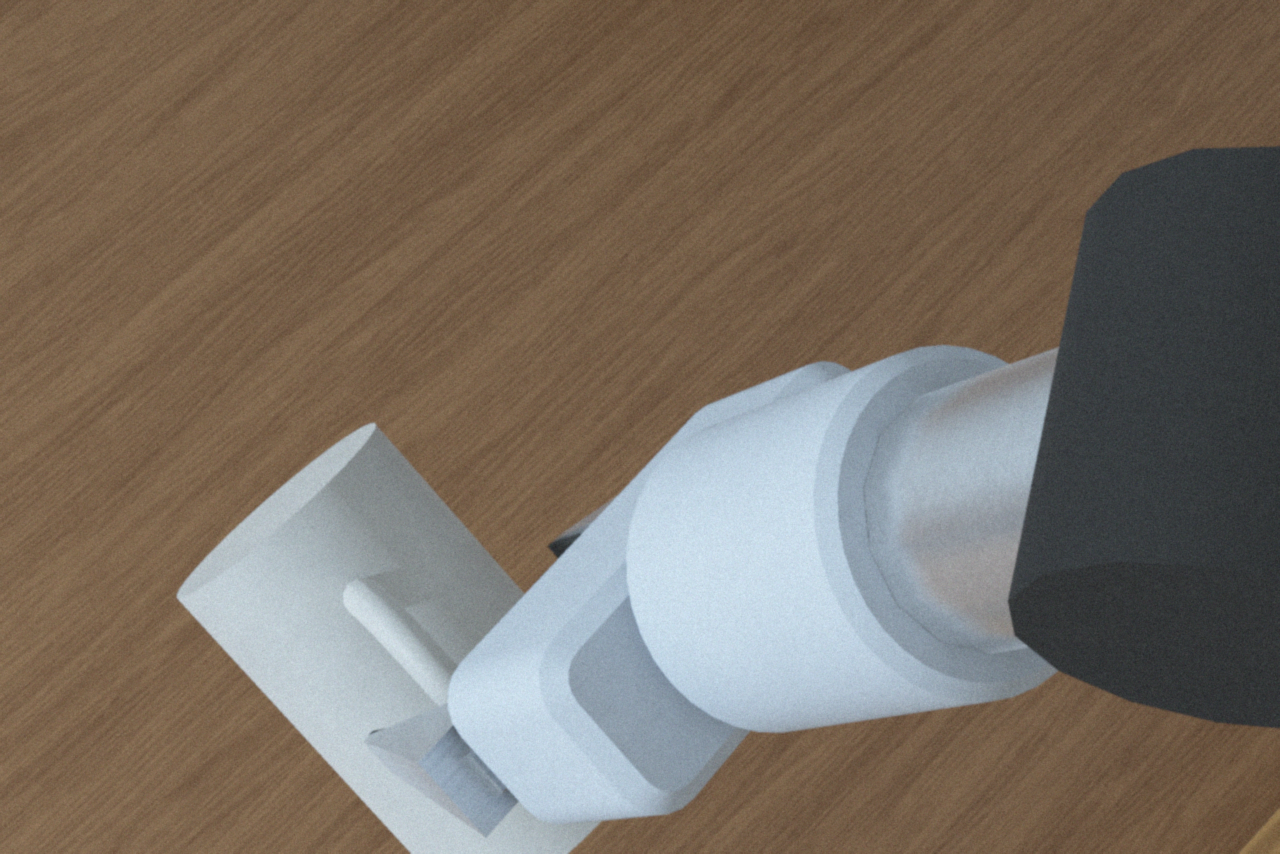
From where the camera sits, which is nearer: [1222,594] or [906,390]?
[1222,594]

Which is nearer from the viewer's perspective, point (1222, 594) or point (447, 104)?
point (1222, 594)

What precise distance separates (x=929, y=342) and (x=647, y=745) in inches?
48.97

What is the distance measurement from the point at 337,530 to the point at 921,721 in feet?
3.358

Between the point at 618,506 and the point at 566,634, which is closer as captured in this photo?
the point at 566,634

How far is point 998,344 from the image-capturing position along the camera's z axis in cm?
167.8

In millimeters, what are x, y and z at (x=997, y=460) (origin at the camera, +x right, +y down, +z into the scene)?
(57, 5, 371)

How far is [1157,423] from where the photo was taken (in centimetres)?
32.8

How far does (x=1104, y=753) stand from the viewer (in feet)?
5.099

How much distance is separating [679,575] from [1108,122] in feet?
4.523

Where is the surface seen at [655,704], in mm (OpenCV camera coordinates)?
(3, 55, 461)

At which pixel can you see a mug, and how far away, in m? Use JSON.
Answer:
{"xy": [354, 603], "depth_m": 0.574}

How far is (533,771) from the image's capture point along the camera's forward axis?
479mm

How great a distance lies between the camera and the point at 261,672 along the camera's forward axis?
0.606 m

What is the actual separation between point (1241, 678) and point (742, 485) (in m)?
0.108

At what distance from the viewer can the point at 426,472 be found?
1640 mm

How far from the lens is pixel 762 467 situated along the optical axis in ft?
1.383

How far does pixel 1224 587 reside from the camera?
319 millimetres
